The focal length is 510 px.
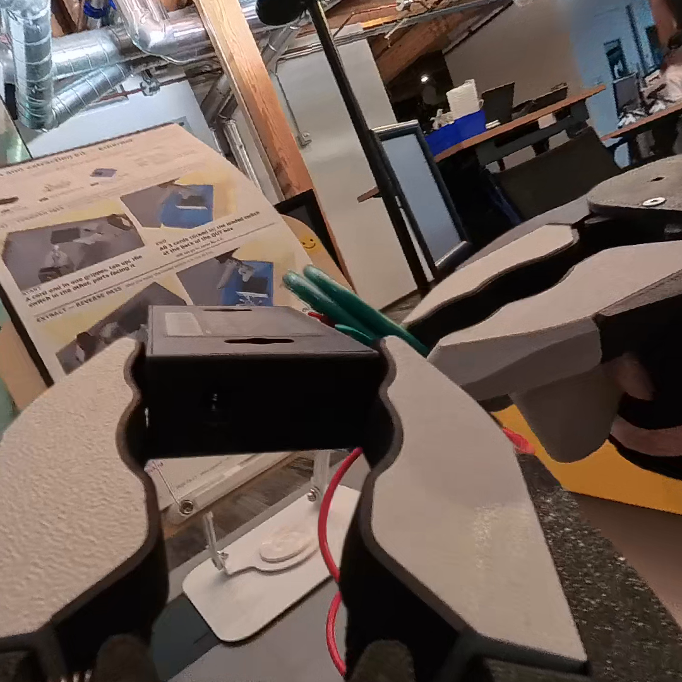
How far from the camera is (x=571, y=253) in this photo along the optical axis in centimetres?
19.0

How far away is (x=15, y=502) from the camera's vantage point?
0.069 m

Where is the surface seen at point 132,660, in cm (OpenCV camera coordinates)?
(-2.4, 3.7, 5.2)

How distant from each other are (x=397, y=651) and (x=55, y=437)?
6.5 centimetres

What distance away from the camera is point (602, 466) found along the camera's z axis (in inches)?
17.41

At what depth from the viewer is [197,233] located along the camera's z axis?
51.1 centimetres

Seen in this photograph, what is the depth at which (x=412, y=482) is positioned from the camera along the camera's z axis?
0.085 m

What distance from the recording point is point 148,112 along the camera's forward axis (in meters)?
4.025

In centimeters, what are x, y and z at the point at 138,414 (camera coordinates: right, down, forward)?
(-4.1, 1.5, 9.5)

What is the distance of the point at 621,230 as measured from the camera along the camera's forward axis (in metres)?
0.199

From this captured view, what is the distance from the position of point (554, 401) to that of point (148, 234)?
0.436 meters

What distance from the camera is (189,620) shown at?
0.470 meters

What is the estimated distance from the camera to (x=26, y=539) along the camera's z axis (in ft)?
0.210

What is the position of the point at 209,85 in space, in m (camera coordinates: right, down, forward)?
(-1.237, -2.251, 4.606)
